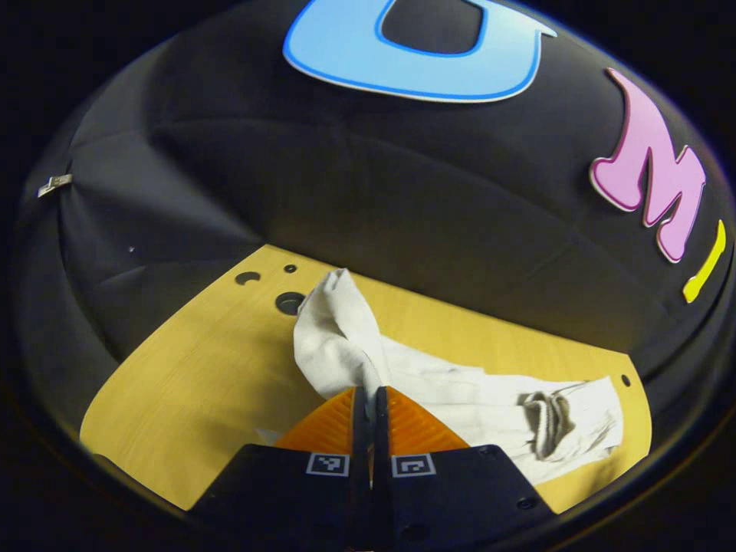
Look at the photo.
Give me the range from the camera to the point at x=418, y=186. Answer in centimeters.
28.8cm
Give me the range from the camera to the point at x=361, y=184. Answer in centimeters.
30.8cm
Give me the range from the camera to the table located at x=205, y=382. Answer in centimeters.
21.7cm
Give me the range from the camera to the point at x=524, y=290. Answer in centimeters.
37.0cm
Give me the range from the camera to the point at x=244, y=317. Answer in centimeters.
32.6cm
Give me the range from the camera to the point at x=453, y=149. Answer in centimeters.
23.5cm
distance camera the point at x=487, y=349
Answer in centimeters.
37.4cm
